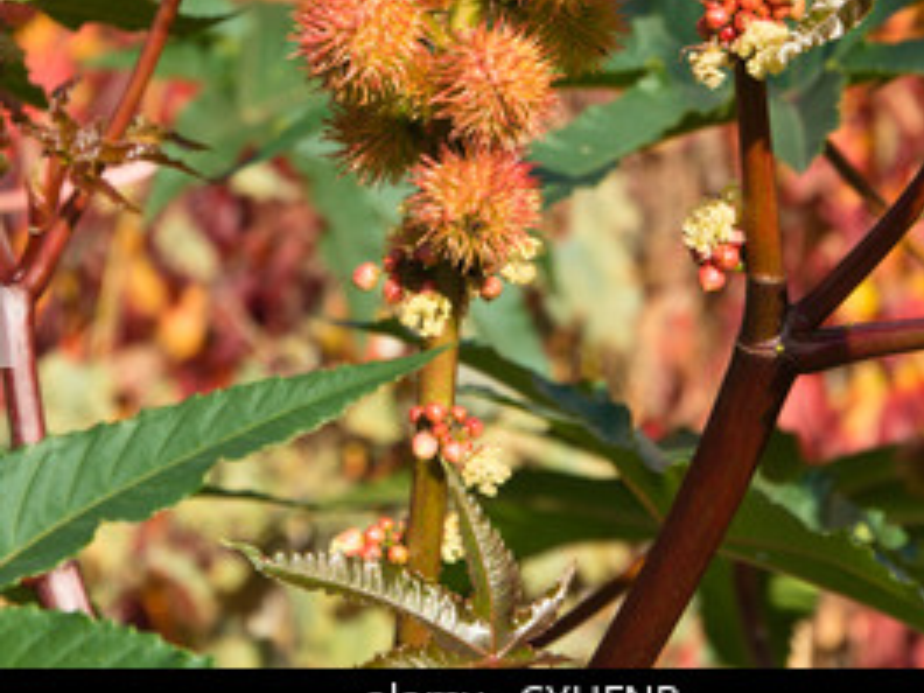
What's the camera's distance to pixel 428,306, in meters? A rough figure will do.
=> About 0.82 m.
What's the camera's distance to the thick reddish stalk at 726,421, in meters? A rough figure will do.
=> About 0.78 m.
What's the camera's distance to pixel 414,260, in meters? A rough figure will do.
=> About 0.83 m.
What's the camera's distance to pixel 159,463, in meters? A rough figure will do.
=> About 0.79 m.
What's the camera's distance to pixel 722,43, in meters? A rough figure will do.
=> About 0.77 m.
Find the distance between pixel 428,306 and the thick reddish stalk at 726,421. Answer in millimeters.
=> About 89 mm.
